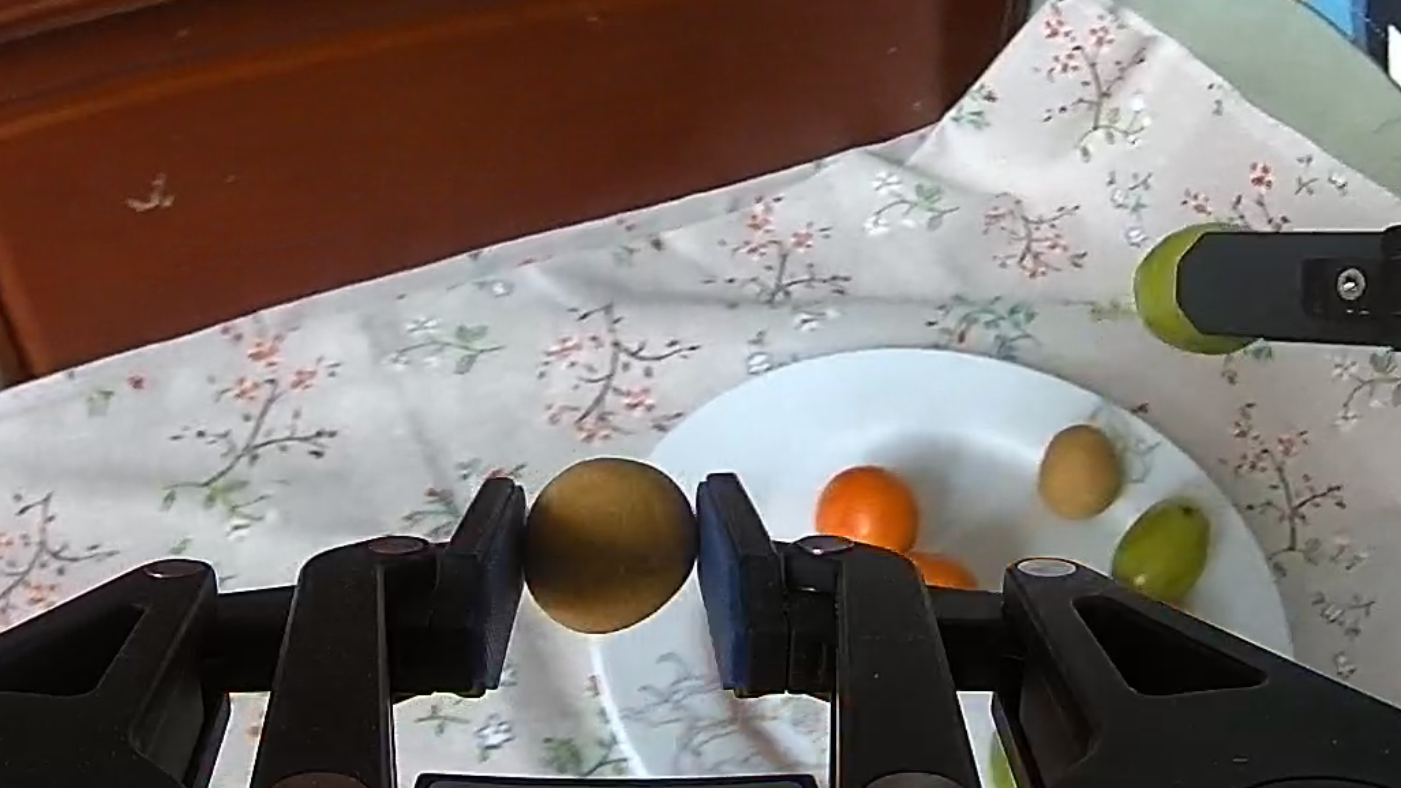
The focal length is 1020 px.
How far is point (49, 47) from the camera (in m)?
0.26
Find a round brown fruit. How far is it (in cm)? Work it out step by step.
Pixel: (609, 563)
Opposite edges: (611, 458), (611, 633)
Apparent size = 633 - 458 = 175 px
True size ≈ 2.6 cm
Distance from the camera = focal length · true size / apparent size = 1020 · 2.6 / 175 = 15.2 cm
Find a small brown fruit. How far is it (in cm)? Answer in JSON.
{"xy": [1078, 472], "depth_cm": 28.6}
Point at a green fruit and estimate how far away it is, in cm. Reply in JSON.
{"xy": [1158, 548], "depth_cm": 25.7}
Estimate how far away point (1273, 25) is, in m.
0.34
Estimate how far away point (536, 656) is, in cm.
26.2
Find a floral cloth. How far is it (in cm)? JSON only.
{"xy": [343, 405], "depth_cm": 33.2}
